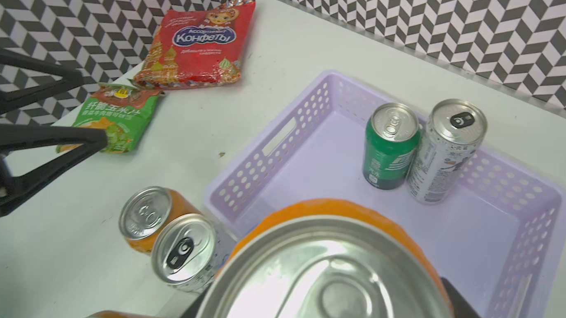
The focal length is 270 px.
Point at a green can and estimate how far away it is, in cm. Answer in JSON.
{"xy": [393, 134], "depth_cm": 31.2}
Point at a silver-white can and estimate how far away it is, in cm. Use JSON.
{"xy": [455, 129], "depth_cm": 27.4}
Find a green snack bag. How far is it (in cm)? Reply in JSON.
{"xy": [118, 109], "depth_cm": 47.9}
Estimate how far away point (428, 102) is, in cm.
46.9
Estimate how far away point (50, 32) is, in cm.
49.0
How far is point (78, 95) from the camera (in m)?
0.566
